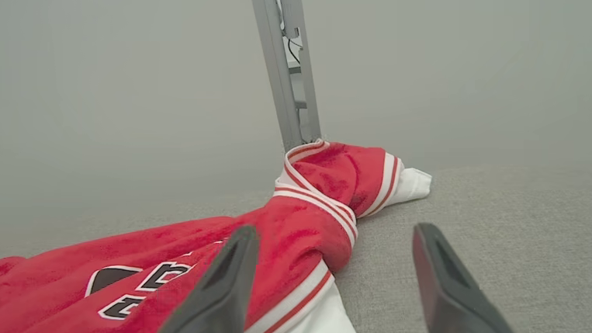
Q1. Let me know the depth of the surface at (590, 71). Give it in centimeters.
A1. 61.4 centimeters.

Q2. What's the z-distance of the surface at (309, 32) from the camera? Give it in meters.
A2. 0.633 meters.

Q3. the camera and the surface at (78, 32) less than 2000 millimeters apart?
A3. Yes.

